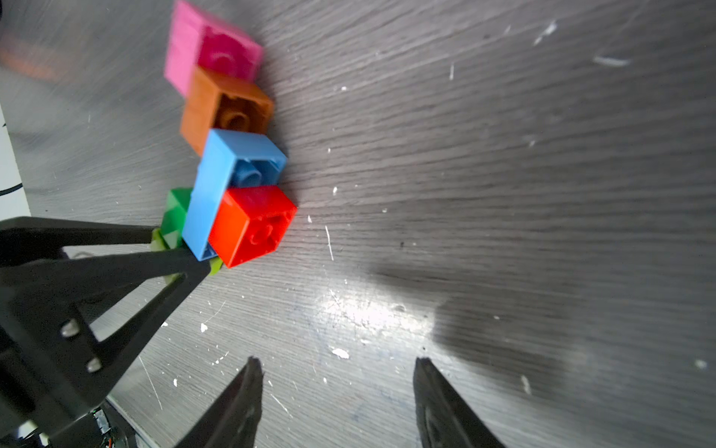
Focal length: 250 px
From where the picture was taken, point (604, 345) is about 81 millimeters away.
Looking at point (533, 335) and point (199, 339), what sits nearer the lens is point (533, 335).
In this image, the depth of point (63, 287) is roughly 90 millimeters.
In this photo, of point (420, 274) and point (555, 44), the more distant one is point (420, 274).
Point (473, 420) lies at roughly 63 millimeters from the camera.
The Euclidean distance from point (604, 345) to point (533, 335) measures 17 millimeters.
